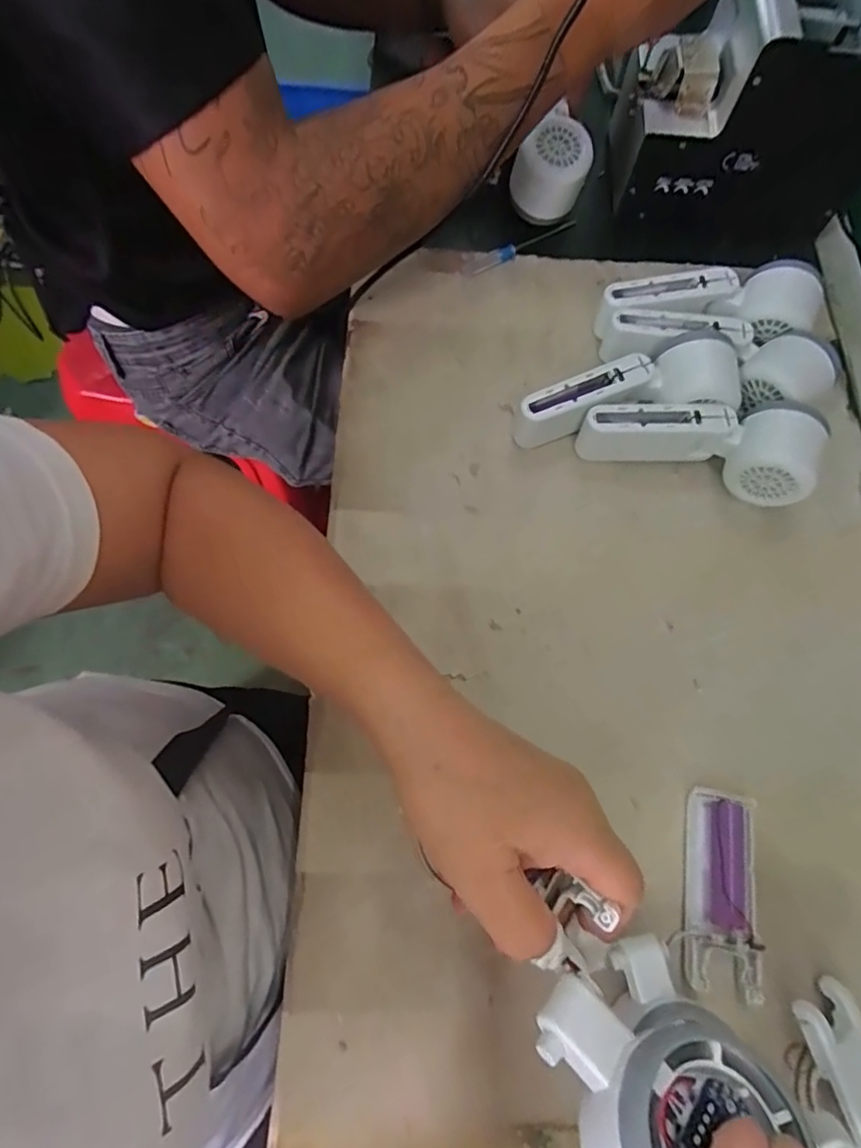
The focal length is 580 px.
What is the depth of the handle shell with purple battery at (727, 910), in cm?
33.6
